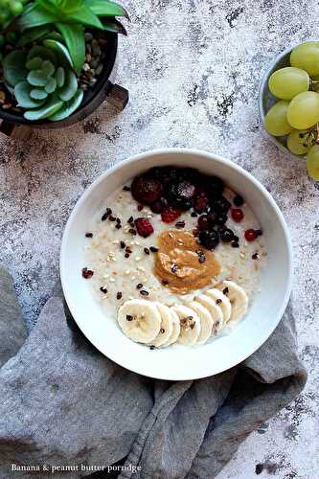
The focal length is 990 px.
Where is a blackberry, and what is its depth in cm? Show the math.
Location: (180, 194)
Endpoints: (166, 189), (192, 198)
Apparent size = √((192 − 166)² + (198 − 189)²) = 28 px
Physical size ≈ 2.1 cm
Depth = focal length × physical size ÷ apparent size = 990 × 2.1 ÷ 28 = 74.2 cm
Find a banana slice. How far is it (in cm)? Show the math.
Location: (140, 320)
Endpoints: (125, 303), (154, 338)
Apparent size = √((154 − 125)² + (338 − 303)²) = 45 px
Physical size ≈ 3.5 cm
Depth = focal length × physical size ÷ apparent size = 990 × 3.5 ÷ 45 = 77.0 cm
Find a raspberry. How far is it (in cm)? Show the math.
Location: (146, 189)
Endpoints: (132, 183), (160, 195)
Apparent size = √((160 − 132)² + (195 − 183)²) = 30 px
Physical size ≈ 2.3 cm
Depth = focal length × physical size ÷ apparent size = 990 × 2.3 ÷ 30 = 75.9 cm
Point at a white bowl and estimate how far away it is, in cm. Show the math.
Location: (179, 353)
Endpoints: (62, 277), (290, 275)
Apparent size = √((290 − 62)² + (277 − 275)²) = 228 px
Physical size ≈ 17.0 cm
Depth = focal length × physical size ÷ apparent size = 990 × 17.0 ÷ 228 = 73.8 cm
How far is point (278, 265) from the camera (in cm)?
74.1
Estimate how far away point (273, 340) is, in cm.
74.3
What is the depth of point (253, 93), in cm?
77.2
